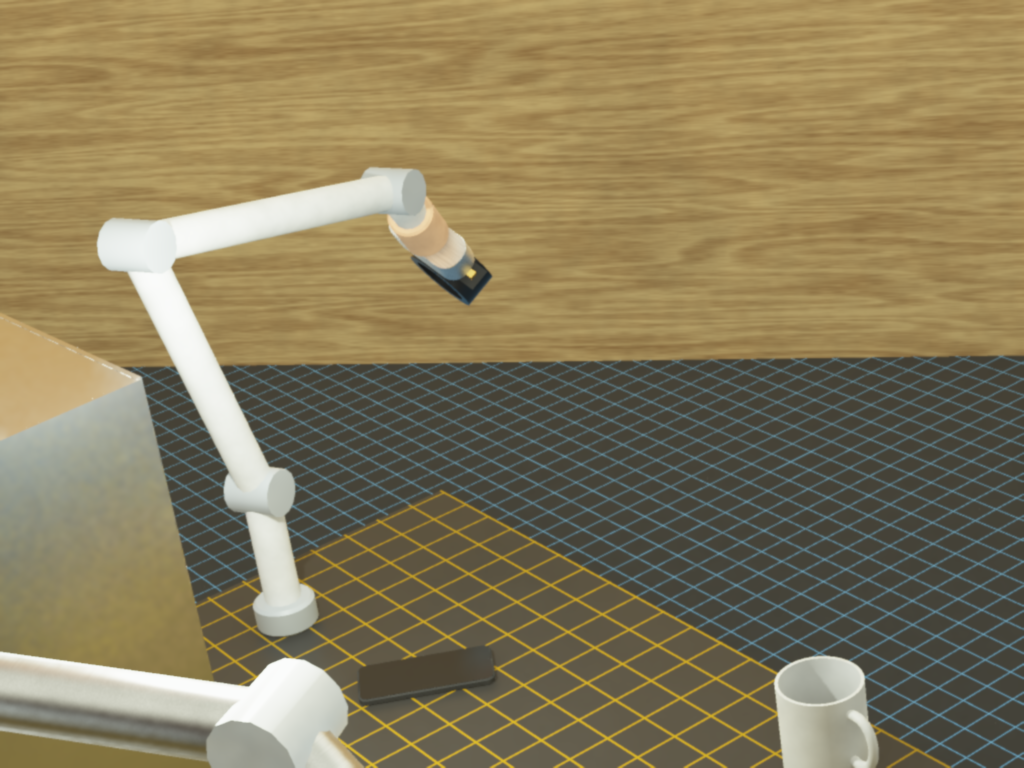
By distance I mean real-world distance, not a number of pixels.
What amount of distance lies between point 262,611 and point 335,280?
7.813 ft

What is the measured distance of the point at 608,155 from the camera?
4.542 metres

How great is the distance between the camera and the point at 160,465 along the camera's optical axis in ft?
6.993

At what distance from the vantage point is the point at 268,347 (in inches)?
196.43

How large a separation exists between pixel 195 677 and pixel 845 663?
2.176 ft

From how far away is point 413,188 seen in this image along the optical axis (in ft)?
8.480

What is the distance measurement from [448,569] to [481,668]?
25.1 centimetres

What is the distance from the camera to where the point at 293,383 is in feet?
16.058

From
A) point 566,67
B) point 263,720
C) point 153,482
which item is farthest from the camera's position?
point 566,67

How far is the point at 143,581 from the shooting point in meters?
2.151

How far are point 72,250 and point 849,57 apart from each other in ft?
6.144

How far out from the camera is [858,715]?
2.084m

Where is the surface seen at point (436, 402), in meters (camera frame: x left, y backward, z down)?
(0.164, -4.691, 0.040)

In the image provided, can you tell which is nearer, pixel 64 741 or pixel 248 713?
pixel 248 713

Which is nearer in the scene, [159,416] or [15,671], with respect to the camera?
[15,671]

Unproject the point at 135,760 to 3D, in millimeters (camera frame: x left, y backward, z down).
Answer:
(384, -2198, 384)

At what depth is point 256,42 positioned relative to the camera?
465.0 cm

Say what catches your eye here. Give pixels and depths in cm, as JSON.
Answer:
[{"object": "phone", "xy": [425, 675], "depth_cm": 240.4}]
